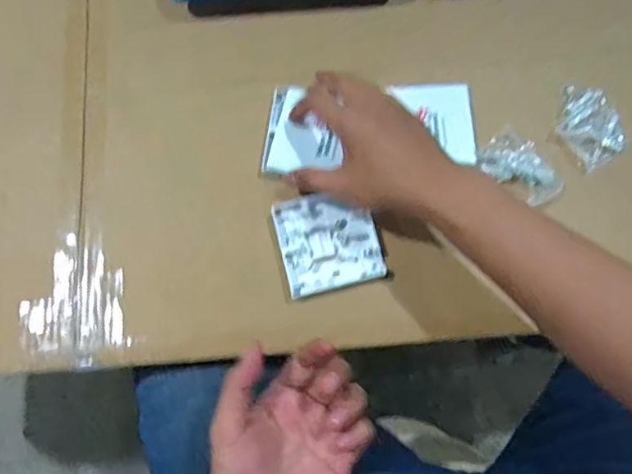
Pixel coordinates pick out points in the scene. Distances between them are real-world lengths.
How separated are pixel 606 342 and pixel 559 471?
0.150 m

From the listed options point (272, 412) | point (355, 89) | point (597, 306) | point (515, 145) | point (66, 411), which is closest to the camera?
point (597, 306)

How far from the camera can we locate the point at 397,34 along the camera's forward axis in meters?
0.566

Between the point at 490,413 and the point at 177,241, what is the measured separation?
0.907m

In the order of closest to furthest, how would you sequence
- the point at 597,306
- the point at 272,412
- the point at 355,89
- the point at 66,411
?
the point at 597,306 < the point at 272,412 < the point at 355,89 < the point at 66,411

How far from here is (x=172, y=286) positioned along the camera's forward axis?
50.5 cm

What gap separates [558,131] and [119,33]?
449 millimetres

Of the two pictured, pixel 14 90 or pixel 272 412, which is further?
pixel 14 90

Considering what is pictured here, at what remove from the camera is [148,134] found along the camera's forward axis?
1.739 feet

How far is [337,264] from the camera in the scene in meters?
0.491

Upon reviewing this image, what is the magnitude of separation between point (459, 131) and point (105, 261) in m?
0.352

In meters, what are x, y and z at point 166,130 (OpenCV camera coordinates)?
(-0.145, -0.104, 0.531)

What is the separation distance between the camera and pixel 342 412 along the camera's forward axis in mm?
385

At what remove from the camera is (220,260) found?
0.508m

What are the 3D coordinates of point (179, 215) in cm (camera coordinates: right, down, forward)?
(-12.8, -2.0, 51.4)

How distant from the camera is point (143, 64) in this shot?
0.550m

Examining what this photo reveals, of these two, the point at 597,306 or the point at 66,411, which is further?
the point at 66,411

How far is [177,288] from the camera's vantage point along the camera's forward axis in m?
0.505

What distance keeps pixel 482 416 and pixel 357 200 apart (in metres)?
0.887

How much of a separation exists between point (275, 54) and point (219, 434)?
0.369m

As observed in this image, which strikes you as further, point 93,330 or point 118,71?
point 118,71

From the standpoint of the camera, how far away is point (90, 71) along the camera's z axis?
0.553 meters

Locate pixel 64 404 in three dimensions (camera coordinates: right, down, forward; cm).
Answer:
(-53.2, 35.5, 115.5)
